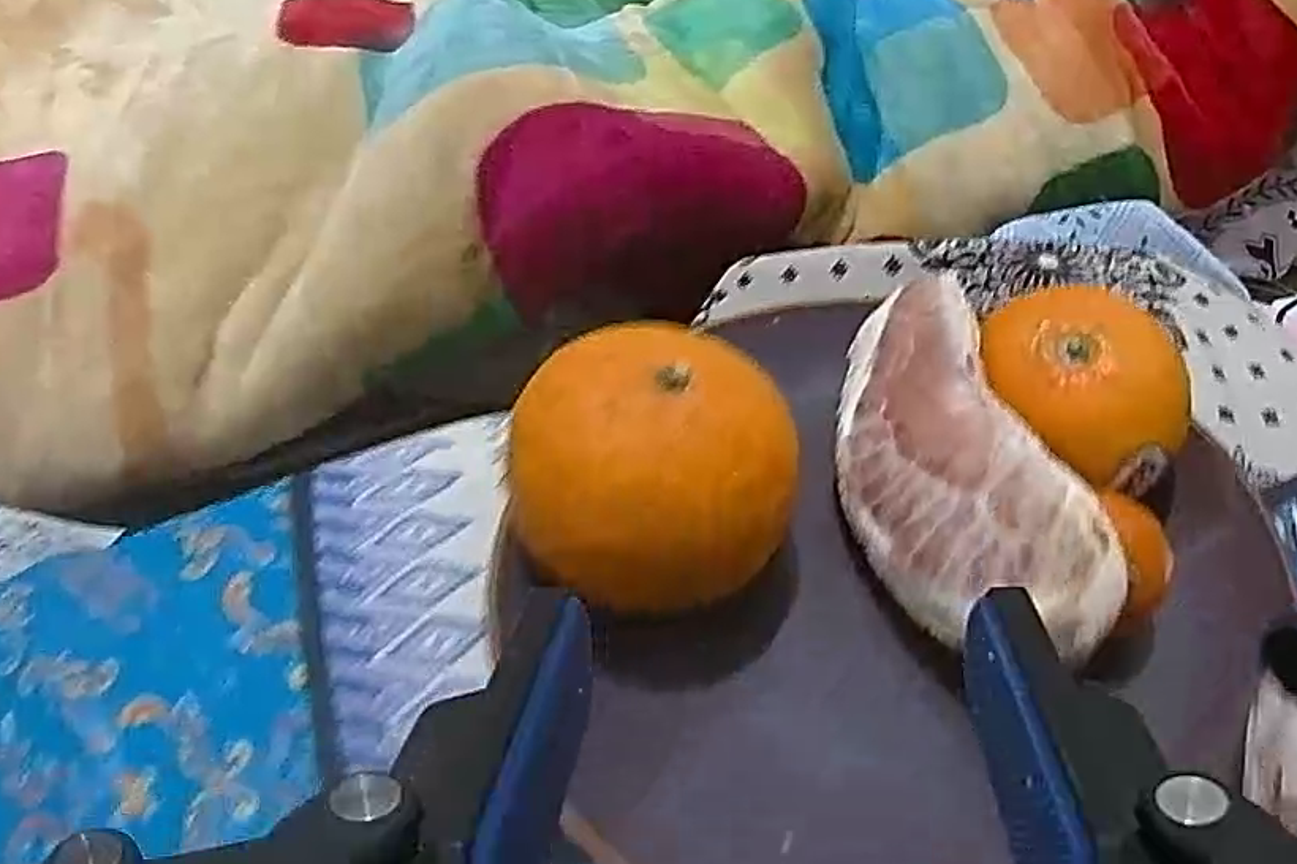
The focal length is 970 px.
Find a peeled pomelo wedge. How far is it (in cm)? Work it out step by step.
Location: (959, 507)
Edges: (867, 556), (1040, 442)
Span in the image = sqrt((1040 - 867)**2 + (556 - 442)**2) = 207 px
Actual span ~ 4.8 cm
Depth = focal length * actual span / span in the image = 970 * 4.8 / 207 = 22.5 cm
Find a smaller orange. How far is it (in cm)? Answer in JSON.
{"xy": [1144, 543], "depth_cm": 20.4}
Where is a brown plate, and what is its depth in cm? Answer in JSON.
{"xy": [783, 785], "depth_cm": 19.6}
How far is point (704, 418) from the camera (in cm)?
20.2
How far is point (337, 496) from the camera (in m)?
0.250
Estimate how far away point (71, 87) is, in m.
0.419
